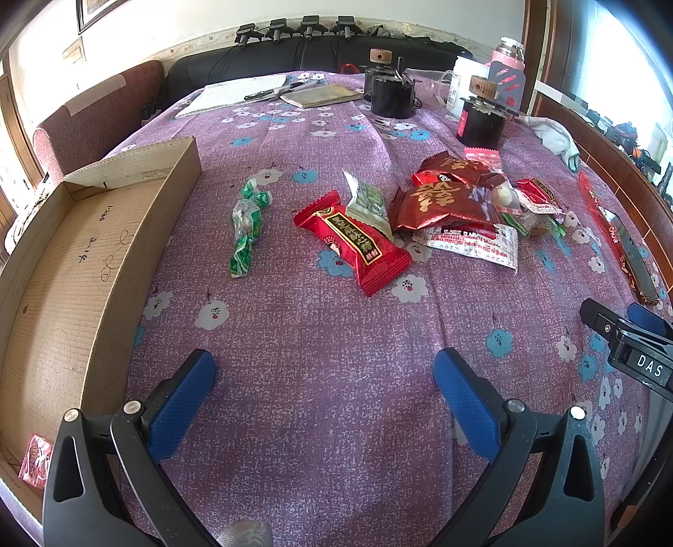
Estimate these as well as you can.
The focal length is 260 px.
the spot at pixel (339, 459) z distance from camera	8.6 centimetres
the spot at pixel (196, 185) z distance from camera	19.7 centimetres
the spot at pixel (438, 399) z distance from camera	9.9 centimetres
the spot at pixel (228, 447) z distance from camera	8.7 centimetres
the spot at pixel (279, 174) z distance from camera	19.8 centimetres
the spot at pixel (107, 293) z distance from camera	12.7 centimetres
